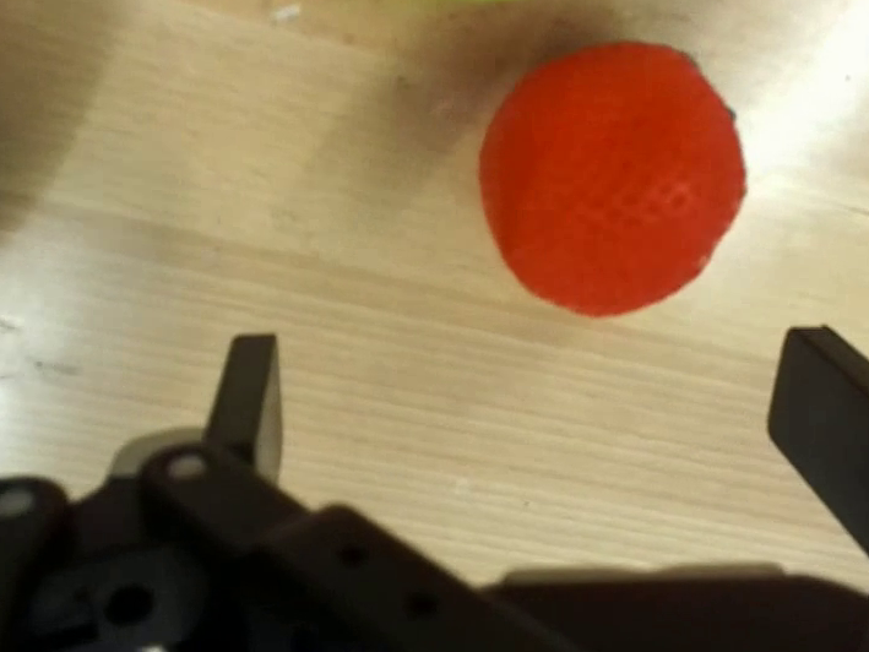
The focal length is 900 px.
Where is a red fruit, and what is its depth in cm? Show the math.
Location: (612, 169)
Edge pixels: (567, 56), (660, 300)
Size in pixels = √((660 − 567)² + (300 − 56)²) = 261 px
Real size ≈ 4.2 cm
Depth = focal length × real size / size in pixels = 900 × 4.2 / 261 = 14.5 cm
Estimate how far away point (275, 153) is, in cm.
17.3
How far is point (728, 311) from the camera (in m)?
0.19
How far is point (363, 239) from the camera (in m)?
0.18
